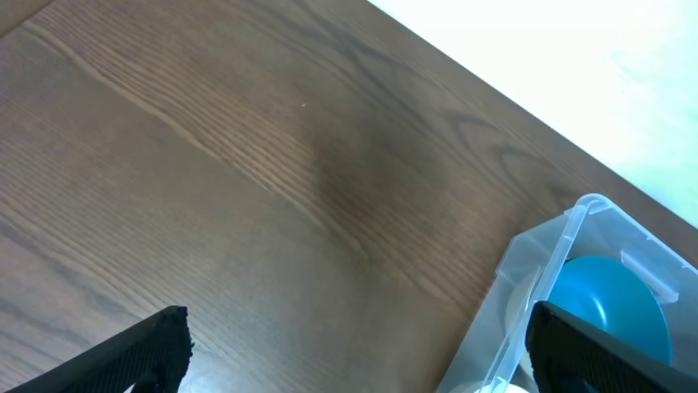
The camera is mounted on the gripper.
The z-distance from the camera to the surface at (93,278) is thirty-seven centimetres.
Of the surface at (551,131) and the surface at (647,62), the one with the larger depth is the surface at (551,131).
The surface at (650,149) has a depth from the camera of fifty-two centimetres.
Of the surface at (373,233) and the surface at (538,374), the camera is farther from the surface at (373,233).
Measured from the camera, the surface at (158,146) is forty-three centimetres away.
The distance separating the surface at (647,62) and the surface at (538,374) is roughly fifty-one centimetres.
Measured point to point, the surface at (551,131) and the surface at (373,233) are thirty-six centimetres apart.
